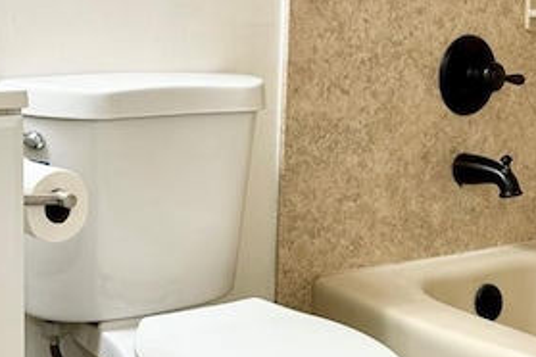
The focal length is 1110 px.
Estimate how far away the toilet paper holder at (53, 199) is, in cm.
146.3
